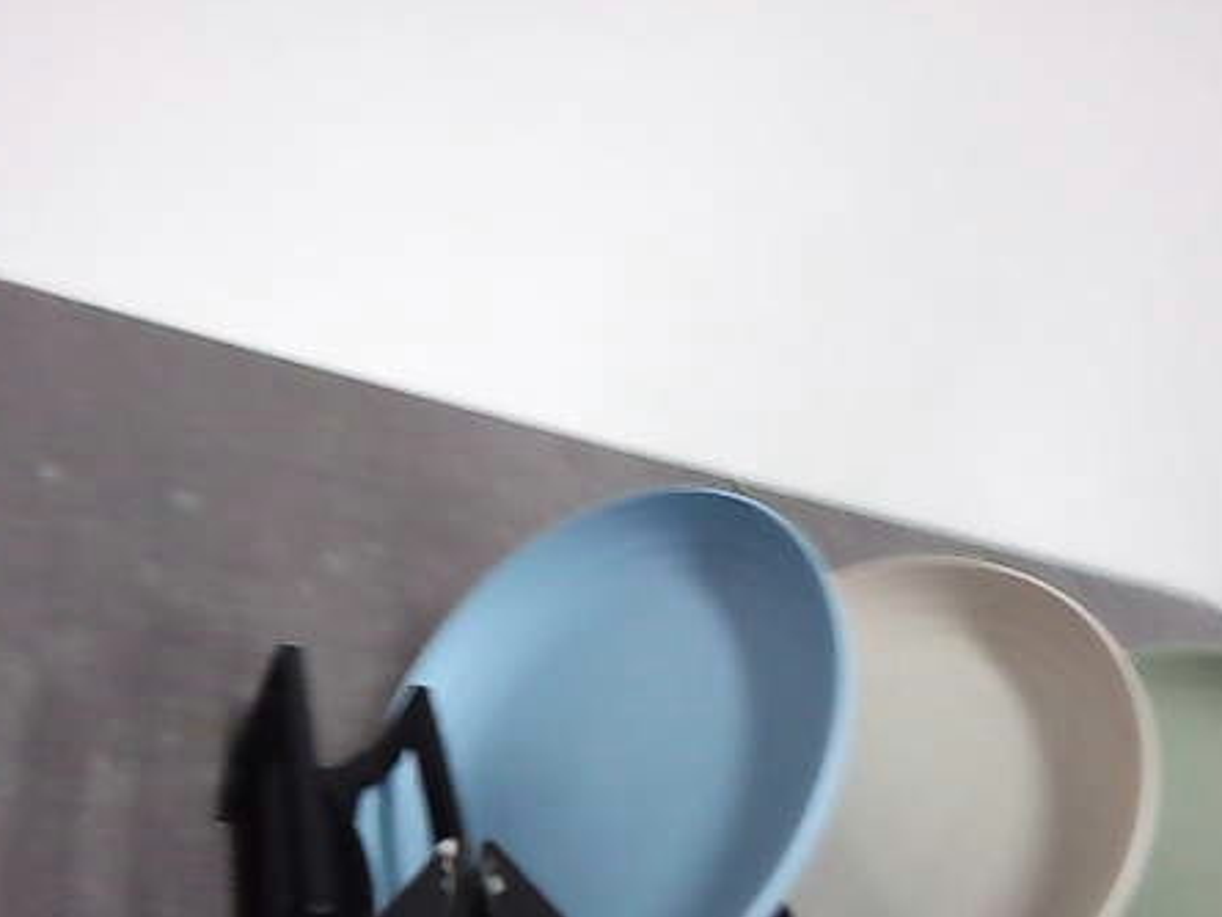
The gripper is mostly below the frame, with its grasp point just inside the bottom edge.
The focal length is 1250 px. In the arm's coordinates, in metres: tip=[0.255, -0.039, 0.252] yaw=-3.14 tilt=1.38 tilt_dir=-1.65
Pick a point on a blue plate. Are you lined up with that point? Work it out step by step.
Blue plate: pixel (642, 698)
Where the gripper would land if lowered vertically: below the picture
Error right in the picture ≈ 0.114 m
Error up in the picture ≈ 0.259 m
Picture right, in the arm's axes = (cos(yaw), sin(yaw)) = (cos(-3.14), sin(-3.14)) = (-1.000, -0.002)
Picture up, in the arm's axes = (-sin(yaw), cos(yaw)) = (0.002, -1.000)
Move = error right * picture right + error up * picture up = 0.114 * (-1.000, -0.002) + 0.259 * (0.002, -1.000) = (-0.113, -0.259) m
New position = tip + move = (0.255, -0.039) + (-0.113, -0.259) = (0.142, -0.298) m
Distance to move = sqrt((-0.113)^2 + (-0.259)^2) = 0.283 m
Lined up (within 0.02 m)? 0.283 >= 0.02, so no
